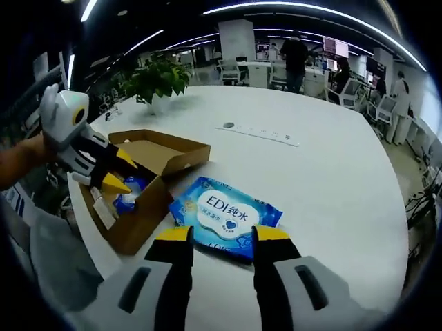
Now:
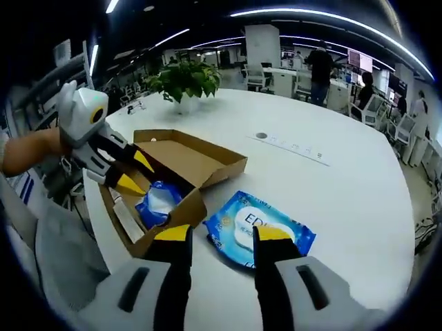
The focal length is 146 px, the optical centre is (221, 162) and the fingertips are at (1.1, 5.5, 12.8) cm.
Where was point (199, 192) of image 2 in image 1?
[161, 180]
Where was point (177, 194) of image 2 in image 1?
[145, 185]
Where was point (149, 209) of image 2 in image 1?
[122, 202]
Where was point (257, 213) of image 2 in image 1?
[219, 195]
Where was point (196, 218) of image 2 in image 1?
[164, 206]
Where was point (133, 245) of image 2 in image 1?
[107, 231]
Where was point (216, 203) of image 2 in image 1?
[180, 189]
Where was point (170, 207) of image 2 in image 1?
[136, 196]
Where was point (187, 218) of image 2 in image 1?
[154, 206]
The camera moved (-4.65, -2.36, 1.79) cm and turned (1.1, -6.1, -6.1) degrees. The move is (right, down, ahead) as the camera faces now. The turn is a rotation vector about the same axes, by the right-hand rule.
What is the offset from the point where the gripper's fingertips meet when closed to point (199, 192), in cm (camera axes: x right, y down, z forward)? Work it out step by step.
In image 1: (161, 180)
Lens distortion: too large to triangulate
Depth by eye ≈ 23.2 cm
Right of the camera = (x - centre x) · depth / focal length = (199 - 221) · 23.2 / 146 = -3.5 cm
Down from the camera = (y - centre y) · depth / focal length = (192 - 162) · 23.2 / 146 = 4.8 cm
Offset = (right, down, depth) - fingertips = (-3.5, 4.8, 23.2) - (1.1, 5.5, 12.8) = (-4.6, -0.7, 10.4) cm
Between the fingers? no
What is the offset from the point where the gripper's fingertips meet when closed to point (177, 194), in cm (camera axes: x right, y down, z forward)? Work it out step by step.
In image 1: (145, 185)
Lens distortion: too large to triangulate
Depth by eye ≈ 26.3 cm
Right of the camera ≈ -8.3 cm
Down from the camera ≈ 6.1 cm
Offset = (right, down, depth) - fingertips = (-8.3, 6.1, 26.3) - (1.1, 5.5, 12.8) = (-9.4, 0.6, 13.5) cm
Between the fingers? no
